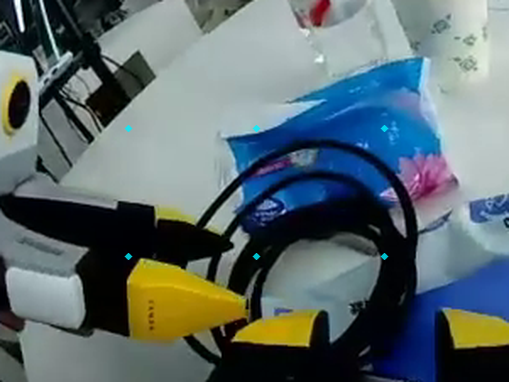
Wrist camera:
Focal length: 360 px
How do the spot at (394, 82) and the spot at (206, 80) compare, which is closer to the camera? The spot at (394, 82)
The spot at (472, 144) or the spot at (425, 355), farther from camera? The spot at (472, 144)
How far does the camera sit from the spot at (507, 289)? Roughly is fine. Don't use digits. Twelve centimetres
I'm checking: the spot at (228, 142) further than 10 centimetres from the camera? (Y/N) Y
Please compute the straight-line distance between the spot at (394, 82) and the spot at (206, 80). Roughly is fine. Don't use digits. Thirty-five centimetres
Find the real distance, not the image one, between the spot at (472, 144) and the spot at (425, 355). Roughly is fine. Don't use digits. Fourteen centimetres
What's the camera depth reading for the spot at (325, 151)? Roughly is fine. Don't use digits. Twenty centimetres
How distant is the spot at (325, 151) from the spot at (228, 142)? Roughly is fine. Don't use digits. Seven centimetres
